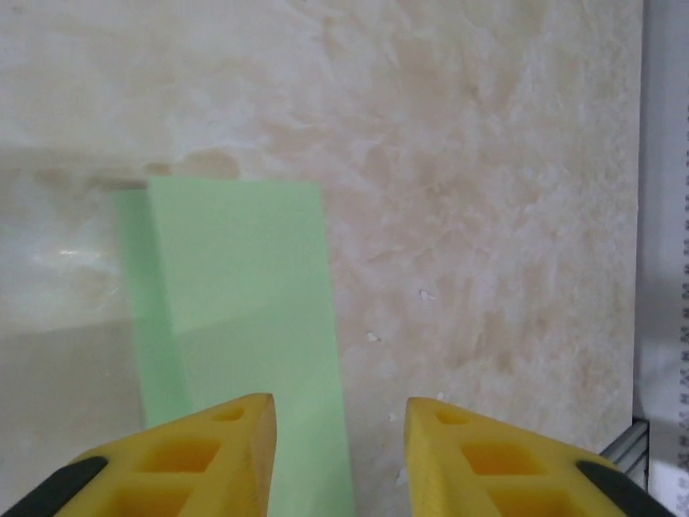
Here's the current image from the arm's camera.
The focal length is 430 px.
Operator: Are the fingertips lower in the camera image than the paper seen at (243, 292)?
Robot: Yes.
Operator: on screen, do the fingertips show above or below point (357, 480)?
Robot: Above.
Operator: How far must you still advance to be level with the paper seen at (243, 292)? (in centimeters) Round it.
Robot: 10 centimeters.
